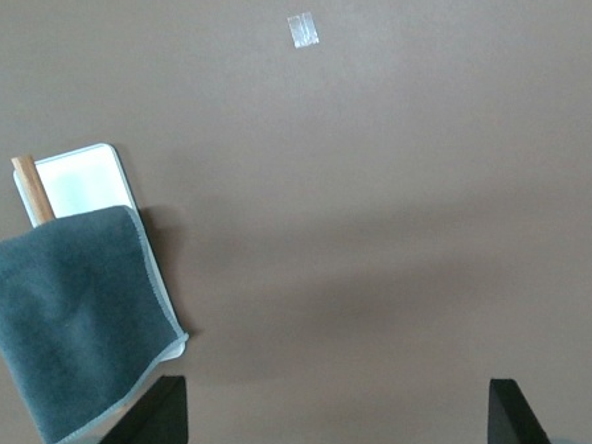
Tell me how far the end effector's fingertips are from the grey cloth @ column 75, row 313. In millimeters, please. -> 379 mm.
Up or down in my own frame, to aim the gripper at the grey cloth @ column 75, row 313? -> Down.
